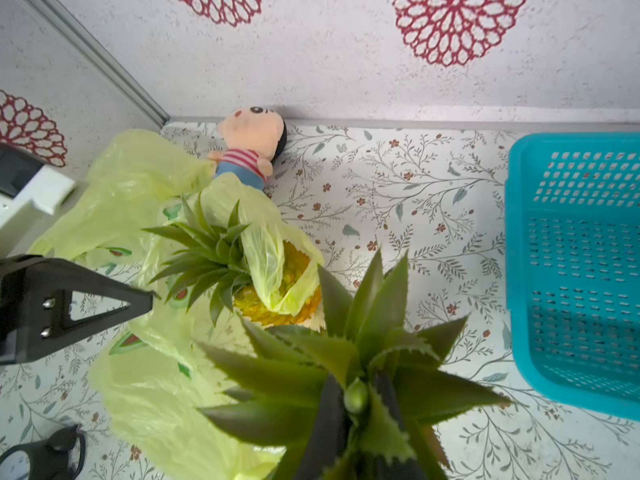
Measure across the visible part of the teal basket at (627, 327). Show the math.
Actual span ~ 26.4 cm
Opposite edges: (625, 133), (625, 417)
Span in pixels = 417 - 133 = 284 px
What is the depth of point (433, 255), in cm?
39.5
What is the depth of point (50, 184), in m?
0.198
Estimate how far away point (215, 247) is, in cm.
25.1
